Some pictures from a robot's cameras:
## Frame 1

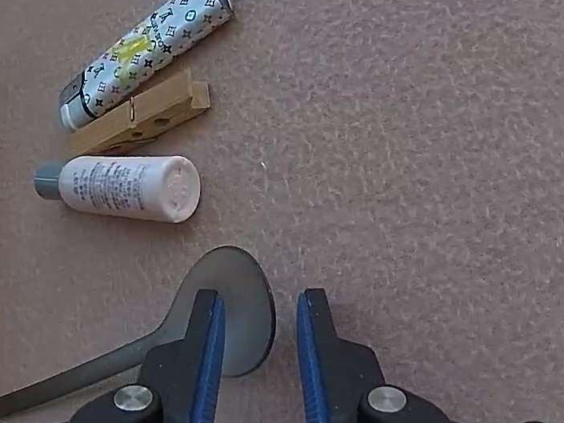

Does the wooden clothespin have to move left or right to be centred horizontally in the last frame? Right
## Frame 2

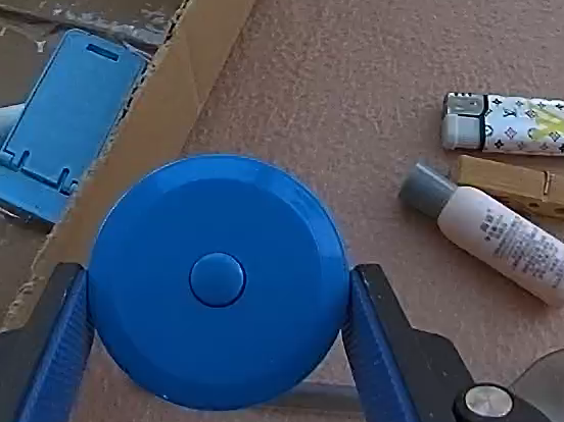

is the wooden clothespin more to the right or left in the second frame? Right
